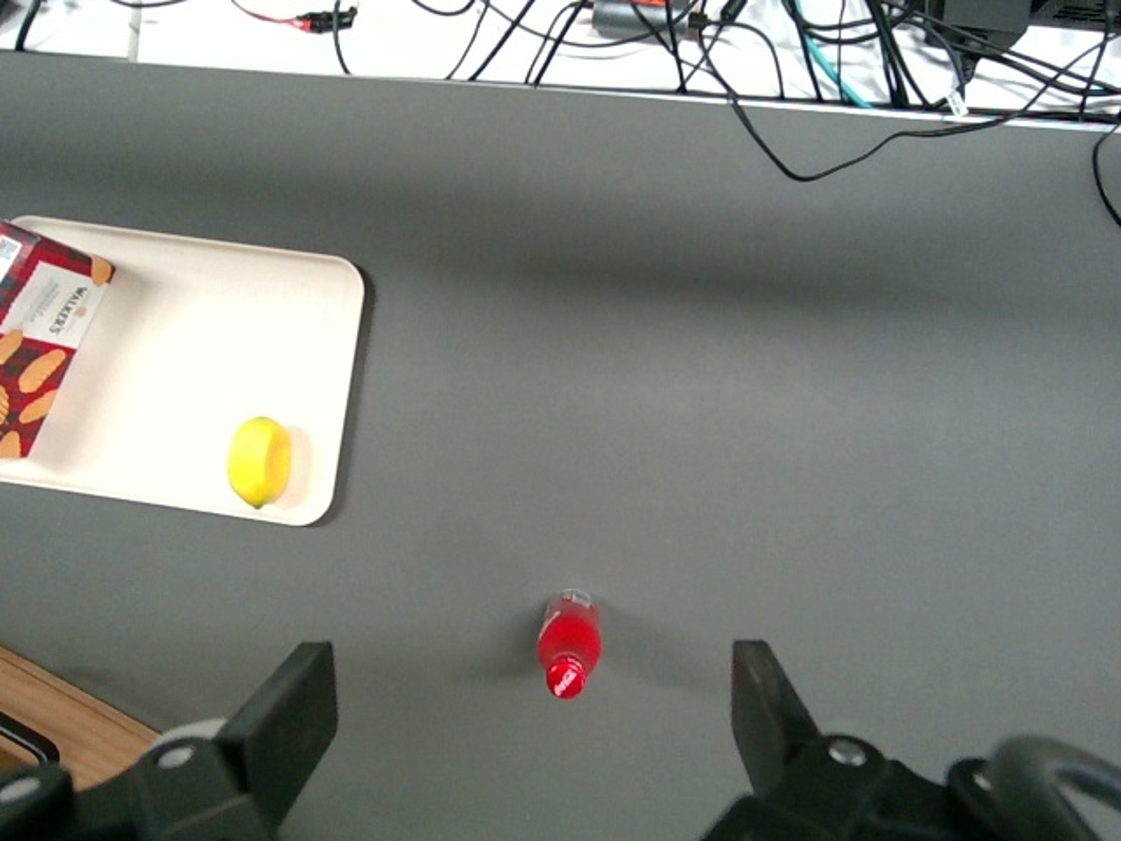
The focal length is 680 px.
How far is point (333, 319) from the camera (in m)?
0.668
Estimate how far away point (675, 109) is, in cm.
67.8
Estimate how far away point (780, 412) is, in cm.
66.2
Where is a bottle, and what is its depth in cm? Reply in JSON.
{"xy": [570, 647], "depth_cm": 49.9}
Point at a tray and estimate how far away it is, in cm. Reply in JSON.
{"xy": [212, 337], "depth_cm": 66.8}
